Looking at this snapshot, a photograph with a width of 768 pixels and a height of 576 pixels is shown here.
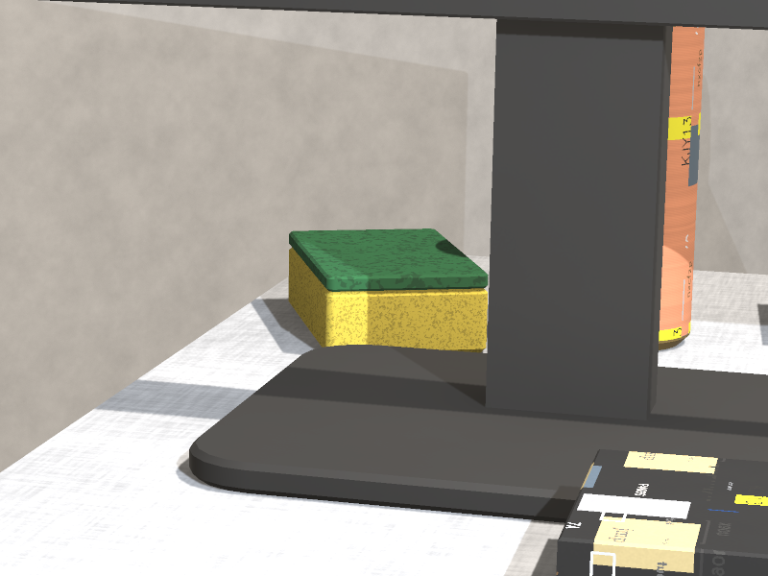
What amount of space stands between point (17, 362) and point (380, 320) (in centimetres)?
250.2

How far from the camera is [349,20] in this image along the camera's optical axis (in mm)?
3509

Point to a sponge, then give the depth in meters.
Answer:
(388, 289), 0.881 meters

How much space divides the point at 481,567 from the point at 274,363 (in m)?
0.247

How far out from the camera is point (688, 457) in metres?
0.652

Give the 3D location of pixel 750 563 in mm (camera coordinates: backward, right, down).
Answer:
(-568, 92, 69)

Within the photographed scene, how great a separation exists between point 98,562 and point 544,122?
21.8cm

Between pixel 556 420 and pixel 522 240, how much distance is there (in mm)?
61

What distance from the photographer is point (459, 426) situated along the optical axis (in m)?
0.750

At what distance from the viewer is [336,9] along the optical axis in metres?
0.751

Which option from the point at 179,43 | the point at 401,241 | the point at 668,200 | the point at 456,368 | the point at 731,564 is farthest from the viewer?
the point at 179,43

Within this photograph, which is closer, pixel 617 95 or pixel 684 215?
pixel 617 95

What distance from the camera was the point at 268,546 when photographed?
656 mm

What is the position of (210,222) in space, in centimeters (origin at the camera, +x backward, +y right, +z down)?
(-344.8, -26.3, -10.0)

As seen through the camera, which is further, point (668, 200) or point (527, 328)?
point (668, 200)

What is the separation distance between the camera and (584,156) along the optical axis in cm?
75.0

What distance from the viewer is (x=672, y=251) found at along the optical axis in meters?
0.894

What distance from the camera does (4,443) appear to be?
333.8cm
